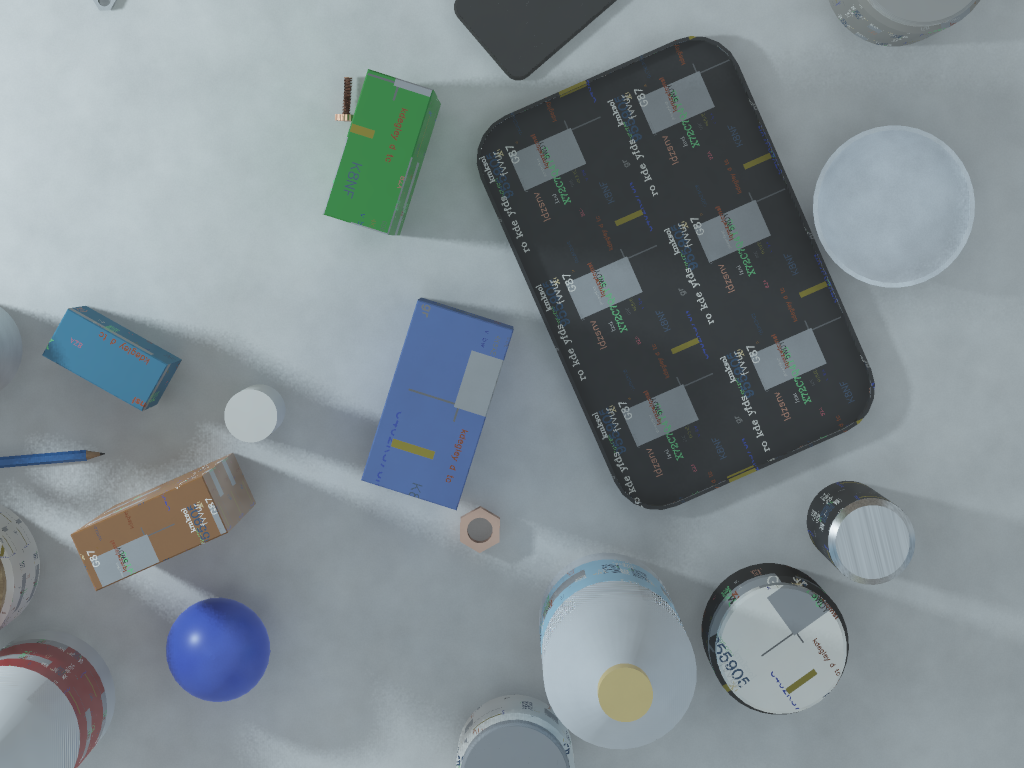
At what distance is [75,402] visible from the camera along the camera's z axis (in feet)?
6.100

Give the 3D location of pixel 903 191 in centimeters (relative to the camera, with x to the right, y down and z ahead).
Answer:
(25.4, -12.5, 184.9)

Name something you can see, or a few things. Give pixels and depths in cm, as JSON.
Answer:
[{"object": "cylinder", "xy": [254, 413], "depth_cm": 179.4}, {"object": "bowl", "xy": [893, 206], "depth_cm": 184.9}]

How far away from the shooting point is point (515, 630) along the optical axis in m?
1.867

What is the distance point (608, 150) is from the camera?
1848 millimetres

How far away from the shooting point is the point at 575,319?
6.082 ft

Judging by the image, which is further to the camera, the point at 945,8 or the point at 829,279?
the point at 829,279

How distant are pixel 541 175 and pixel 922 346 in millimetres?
272

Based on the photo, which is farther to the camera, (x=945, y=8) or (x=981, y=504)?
(x=981, y=504)

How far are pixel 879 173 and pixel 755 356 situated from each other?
0.143 m

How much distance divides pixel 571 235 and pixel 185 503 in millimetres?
334

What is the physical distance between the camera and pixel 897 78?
184.9 cm

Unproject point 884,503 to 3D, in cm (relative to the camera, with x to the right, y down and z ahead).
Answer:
(22.6, 7.2, 173.0)

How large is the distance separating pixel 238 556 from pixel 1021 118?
1.914ft

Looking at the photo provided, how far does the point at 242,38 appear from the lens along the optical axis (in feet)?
6.061

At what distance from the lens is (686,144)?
6.064 ft

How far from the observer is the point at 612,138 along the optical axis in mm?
1848
